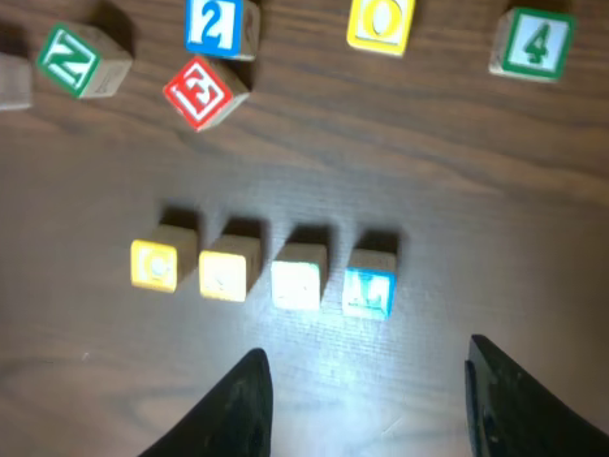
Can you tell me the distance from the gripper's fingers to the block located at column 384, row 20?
0.177 m
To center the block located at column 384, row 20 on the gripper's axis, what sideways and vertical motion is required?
0.013 m to the right and 0.075 m up
